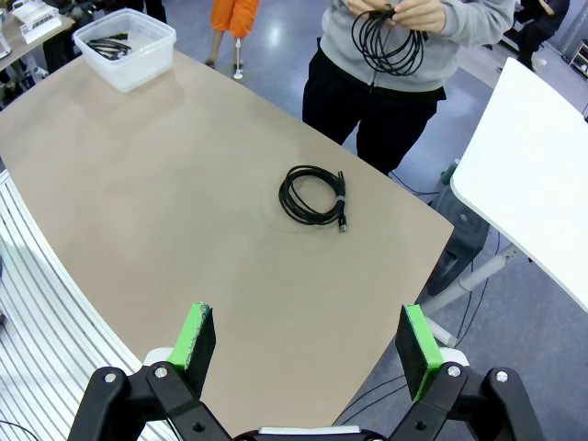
### Pixel <236, 60> and the beige table at <165, 185>: distance?
Roughly 189.3 cm

### Hey, which is nearer the camera, the beige table at <165, 185> or pixel <67, 60>?
The beige table at <165, 185>

### Depth reading at pixel <223, 158>?
Roughly 67.7 cm

### Give me the range from the camera to pixel <326, 168>.
Roughly 69.7 cm

### camera to pixel <210, 29> distance pls
Roughly 257.0 cm

